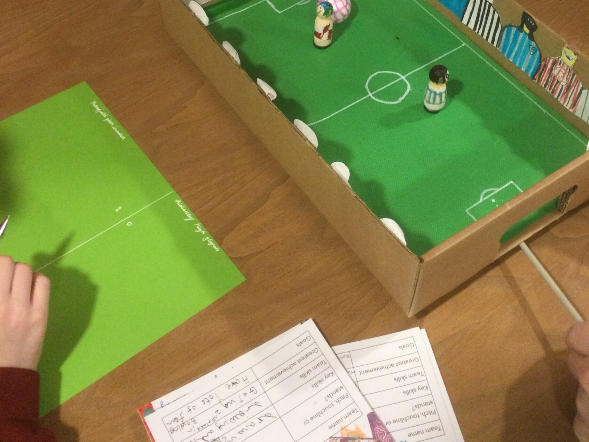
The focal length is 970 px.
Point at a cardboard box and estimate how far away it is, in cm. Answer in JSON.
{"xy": [314, 169], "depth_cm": 86.2}
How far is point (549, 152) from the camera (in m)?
0.96
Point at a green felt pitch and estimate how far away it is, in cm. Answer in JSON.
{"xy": [391, 97], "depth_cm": 99.8}
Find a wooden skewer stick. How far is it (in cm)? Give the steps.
Location: (551, 282)
Endpoints: (520, 242), (581, 321)
Size in the image = √((581 − 520)² + (321 − 242)²) = 100 px
True size ≈ 8.7 cm
Depth = focal length × true size / size in the image = 970 × 8.7 / 100 = 84.4 cm
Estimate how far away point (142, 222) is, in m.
0.88
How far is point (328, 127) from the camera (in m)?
0.97
